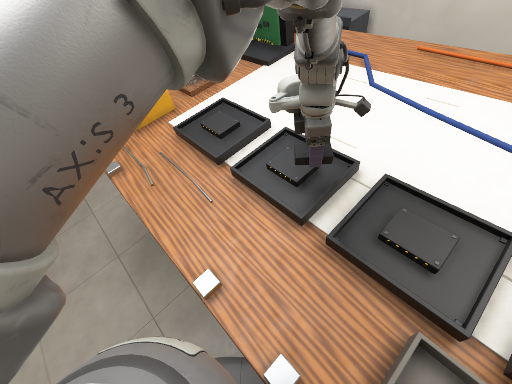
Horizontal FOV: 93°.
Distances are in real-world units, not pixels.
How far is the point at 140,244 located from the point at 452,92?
173.2 cm

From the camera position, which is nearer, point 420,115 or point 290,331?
point 290,331

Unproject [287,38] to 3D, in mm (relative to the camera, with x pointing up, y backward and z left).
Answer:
(779, -1241, -160)

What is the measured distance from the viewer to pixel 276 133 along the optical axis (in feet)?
2.652

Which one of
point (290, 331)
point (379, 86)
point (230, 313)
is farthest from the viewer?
point (379, 86)

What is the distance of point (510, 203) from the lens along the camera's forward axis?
22.32 inches

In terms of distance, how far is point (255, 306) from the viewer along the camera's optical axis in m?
0.518

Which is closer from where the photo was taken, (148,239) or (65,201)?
(65,201)

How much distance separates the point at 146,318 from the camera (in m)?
1.263

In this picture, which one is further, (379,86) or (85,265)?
(85,265)

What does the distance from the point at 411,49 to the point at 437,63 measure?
0.165m

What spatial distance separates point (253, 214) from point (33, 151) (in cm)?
60.5

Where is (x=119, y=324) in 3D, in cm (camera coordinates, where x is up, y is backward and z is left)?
(-68.6, -126.5, 70.7)

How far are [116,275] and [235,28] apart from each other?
1670 mm

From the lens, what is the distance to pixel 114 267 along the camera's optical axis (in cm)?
148.4

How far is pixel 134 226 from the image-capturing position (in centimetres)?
166.2

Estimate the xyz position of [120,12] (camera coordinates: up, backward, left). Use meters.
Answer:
(0.054, -0.074, 0.041)

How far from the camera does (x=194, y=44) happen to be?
9.3 cm

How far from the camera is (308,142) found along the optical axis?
51.0cm

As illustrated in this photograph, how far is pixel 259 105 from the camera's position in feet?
3.270

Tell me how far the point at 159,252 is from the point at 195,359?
1.297 meters

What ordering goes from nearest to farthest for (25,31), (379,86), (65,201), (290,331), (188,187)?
(25,31), (65,201), (290,331), (188,187), (379,86)

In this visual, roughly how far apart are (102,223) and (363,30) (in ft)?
7.445
